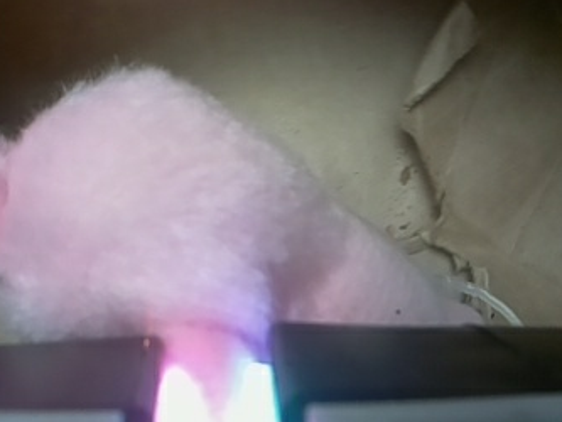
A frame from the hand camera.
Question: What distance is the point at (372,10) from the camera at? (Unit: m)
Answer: 0.162

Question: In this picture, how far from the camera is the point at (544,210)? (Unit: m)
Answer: 0.156

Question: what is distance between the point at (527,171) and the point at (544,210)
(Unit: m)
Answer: 0.011

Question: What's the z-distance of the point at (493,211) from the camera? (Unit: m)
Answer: 0.156

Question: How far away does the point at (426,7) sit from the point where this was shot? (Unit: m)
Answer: 0.162

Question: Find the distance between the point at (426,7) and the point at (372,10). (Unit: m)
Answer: 0.015

